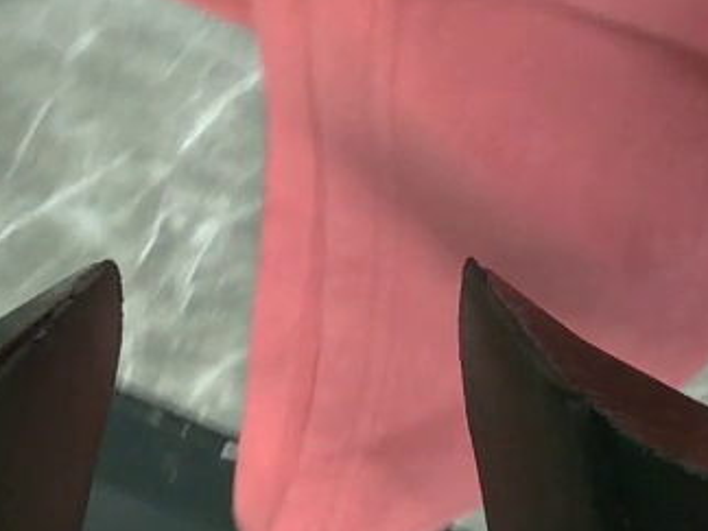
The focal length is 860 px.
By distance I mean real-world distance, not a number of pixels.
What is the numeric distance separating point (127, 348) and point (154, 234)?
4.0 centimetres

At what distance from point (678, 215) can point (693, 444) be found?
127mm

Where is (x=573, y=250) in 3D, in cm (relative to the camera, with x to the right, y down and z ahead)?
(5.0, -0.4, 20.0)

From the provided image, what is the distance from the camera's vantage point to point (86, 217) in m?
0.23

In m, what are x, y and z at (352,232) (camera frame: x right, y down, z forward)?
(0.000, -0.009, 0.218)

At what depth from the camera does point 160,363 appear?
25.6cm

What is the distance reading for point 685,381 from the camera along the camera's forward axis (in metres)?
0.22

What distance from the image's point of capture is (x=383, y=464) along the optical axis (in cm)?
24.5

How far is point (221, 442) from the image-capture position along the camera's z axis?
0.27 meters

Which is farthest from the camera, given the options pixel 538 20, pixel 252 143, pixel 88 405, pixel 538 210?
pixel 252 143

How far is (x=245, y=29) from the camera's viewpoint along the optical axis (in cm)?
20.3

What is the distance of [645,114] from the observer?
18.3 cm

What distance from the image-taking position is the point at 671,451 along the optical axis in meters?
0.07

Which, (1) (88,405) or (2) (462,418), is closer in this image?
(1) (88,405)

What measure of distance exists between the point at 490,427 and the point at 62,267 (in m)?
0.16

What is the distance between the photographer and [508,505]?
0.367 feet

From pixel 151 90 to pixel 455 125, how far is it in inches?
3.12

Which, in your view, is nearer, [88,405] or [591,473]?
[591,473]

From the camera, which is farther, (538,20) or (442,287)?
(442,287)

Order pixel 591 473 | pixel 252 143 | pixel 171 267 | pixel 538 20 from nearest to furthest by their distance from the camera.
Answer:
pixel 591 473, pixel 538 20, pixel 252 143, pixel 171 267

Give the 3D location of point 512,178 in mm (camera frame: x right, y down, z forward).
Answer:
(35, -20, 192)

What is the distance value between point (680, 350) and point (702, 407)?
12.9 centimetres
